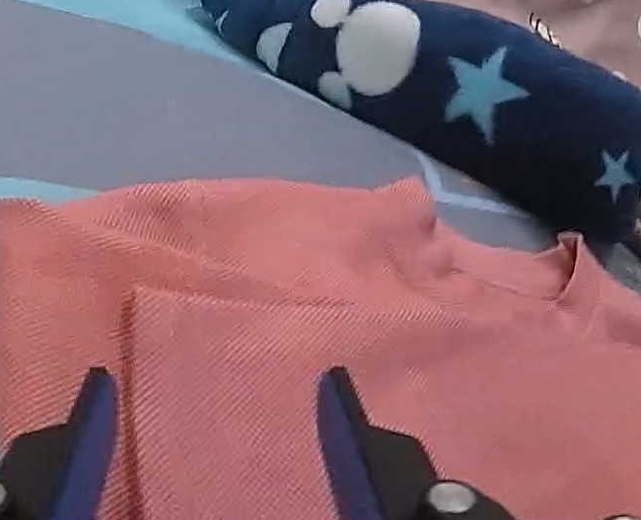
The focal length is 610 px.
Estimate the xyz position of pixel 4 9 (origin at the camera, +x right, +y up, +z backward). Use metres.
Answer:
(-0.168, 0.137, -0.276)

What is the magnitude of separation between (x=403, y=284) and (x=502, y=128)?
0.534 feet

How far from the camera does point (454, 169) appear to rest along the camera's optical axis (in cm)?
37.3

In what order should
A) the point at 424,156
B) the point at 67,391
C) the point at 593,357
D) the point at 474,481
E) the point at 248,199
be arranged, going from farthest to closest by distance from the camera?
the point at 424,156, the point at 593,357, the point at 248,199, the point at 474,481, the point at 67,391

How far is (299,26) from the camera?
0.41 m

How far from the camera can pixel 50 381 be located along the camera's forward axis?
142mm

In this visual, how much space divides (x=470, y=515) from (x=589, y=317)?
254 millimetres

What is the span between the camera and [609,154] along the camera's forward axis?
0.32 meters

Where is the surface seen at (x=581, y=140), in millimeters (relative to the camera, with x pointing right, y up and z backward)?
(155, 67, -328)

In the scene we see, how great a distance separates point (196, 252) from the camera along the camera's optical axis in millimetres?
192

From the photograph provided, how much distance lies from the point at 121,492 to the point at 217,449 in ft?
0.10

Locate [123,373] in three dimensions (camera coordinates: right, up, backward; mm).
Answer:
(-52, -31, -154)

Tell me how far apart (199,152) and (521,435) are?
174mm

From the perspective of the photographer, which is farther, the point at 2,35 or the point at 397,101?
the point at 397,101

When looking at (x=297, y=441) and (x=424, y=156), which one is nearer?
(x=297, y=441)

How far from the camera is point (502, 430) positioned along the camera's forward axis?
217 mm

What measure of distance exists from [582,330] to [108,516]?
9.87 inches

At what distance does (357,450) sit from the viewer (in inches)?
3.72

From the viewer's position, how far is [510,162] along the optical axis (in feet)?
1.16

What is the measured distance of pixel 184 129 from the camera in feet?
0.83

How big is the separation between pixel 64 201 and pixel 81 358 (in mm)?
70

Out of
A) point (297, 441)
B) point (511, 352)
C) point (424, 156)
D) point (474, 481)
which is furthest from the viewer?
point (424, 156)

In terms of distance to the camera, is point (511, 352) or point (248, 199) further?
point (511, 352)
